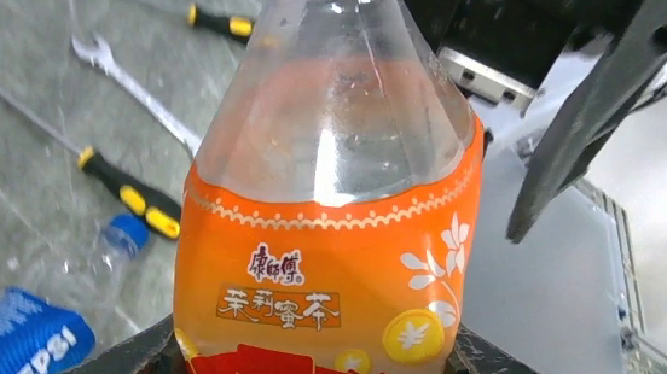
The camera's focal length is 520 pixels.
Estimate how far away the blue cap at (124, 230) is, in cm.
38.0
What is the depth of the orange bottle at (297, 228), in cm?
9.6
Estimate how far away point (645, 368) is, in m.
0.767
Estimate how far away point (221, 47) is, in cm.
56.3
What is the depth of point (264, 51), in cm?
9.7
